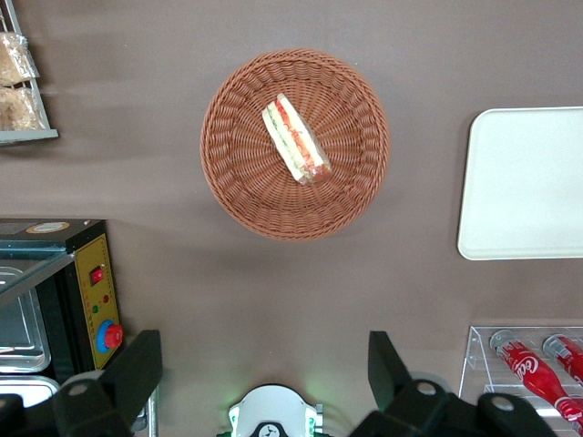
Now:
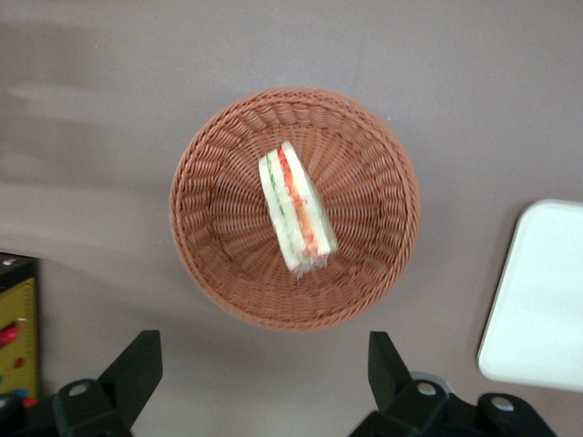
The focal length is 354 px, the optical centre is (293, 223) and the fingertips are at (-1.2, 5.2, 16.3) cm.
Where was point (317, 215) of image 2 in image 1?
[310, 140]
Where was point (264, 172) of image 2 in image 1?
[267, 119]
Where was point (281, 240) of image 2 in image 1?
[287, 162]
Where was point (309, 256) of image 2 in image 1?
[309, 168]
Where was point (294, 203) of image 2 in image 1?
[293, 135]
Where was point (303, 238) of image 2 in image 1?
[303, 157]
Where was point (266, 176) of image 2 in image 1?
[269, 121]
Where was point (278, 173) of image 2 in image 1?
[277, 117]
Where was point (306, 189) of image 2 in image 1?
[300, 124]
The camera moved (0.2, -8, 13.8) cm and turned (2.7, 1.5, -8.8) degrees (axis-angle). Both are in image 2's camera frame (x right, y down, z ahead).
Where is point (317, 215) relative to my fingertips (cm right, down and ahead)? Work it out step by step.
Same point in image 1: (310, 140)
Lens distortion: small
Without the rotation = (310, 140) rotated by (-2.7, -1.5, 8.8) degrees = (312, 160)
Shift in y = 160 − 215 = -55 px
Pixels from centre = 160 − 223 = -63 px
Depth = (focal length × move down − pixels from centre × move ahead) / shift = (354 × (-8) − (-63) × 13.8) / (-55) = (-2832 − (-869.4)) / (-55) = -1962.6 / (-55) = 35.7 cm
Right of the camera = (x − centre x) × depth / focal length = (317 − 293) × 35.7 / 354 = 2.4 cm
Down from the camera = (y − centre y) × depth / focal length = (215 − 223) × 35.7 / 354 = -0.8 cm
From the fingertips = (right, down, depth) − fingertips = (2.4, -0.8, 35.7) − (-1.2, 5.2, 16.3) = (3.6, -6.0, 19.4) cm
Is that point where the fingertips would close? no
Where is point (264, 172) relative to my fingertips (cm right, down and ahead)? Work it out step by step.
Same point in image 1: (267, 119)
Lens distortion: small
Without the rotation = (267, 119) rotated by (-2.7, -1.5, 8.8) degrees = (273, 133)
Shift in y = 133 − 172 = -39 px
Pixels from centre = 133 − 223 = -90 px
Depth = (focal length × move down − pixels from centre × move ahead) / shift = (354 × (-8) − (-90) × 13.8) / (-39) = (-2832 − (-1242)) / (-39) = -1590 / (-39) = 40.8 cm
Right of the camera = (x − centre x) × depth / focal length = (264 − 293) × 40.8 / 354 = -3.3 cm
Down from the camera = (y − centre y) × depth / focal length = (172 − 223) × 40.8 / 354 = -5.9 cm
From the fingertips = (right, down, depth) − fingertips = (-3.3, -5.9, 40.8) − (-1.2, 5.2, 16.3) = (-2.1, -11.1, 24.5) cm
Is that point where the fingertips would close? no
